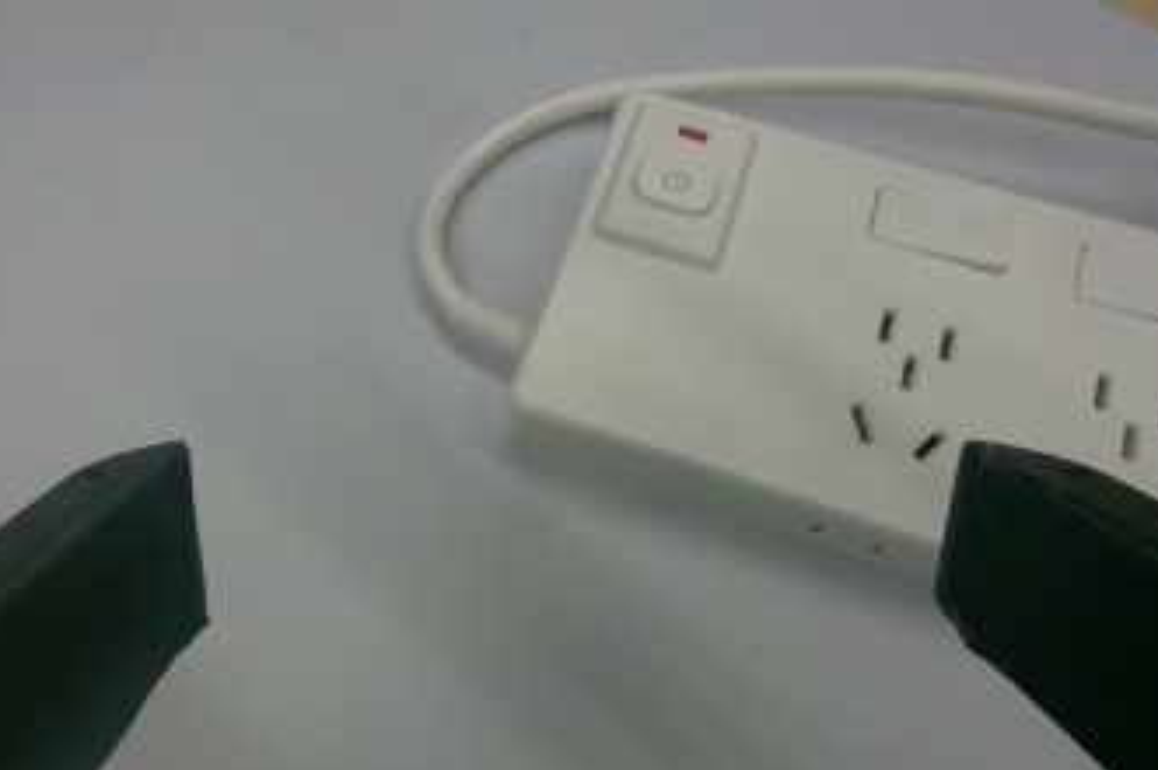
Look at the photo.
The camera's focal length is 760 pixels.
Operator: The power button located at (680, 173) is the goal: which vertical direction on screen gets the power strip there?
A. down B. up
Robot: B.
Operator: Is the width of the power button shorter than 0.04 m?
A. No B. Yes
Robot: B.
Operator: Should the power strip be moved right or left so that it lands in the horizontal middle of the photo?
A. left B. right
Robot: A.
